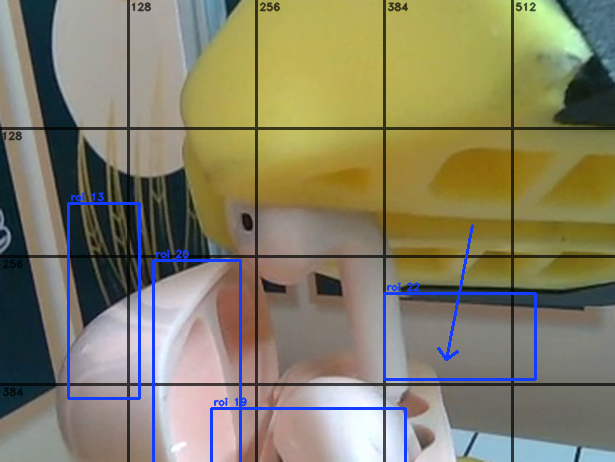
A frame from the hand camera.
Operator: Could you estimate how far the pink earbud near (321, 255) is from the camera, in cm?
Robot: 7.6 cm
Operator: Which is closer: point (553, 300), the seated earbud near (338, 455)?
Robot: the seated earbud near (338, 455)
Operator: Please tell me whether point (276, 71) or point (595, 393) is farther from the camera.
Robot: point (595, 393)
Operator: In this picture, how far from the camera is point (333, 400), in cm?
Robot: 6.4 cm
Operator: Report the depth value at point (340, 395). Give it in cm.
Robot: 6.5 cm
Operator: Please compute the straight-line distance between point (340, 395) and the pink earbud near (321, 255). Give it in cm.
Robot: 1.7 cm
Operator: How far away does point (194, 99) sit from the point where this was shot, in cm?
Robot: 7.2 cm
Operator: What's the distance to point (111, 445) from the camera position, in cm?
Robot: 6.2 cm
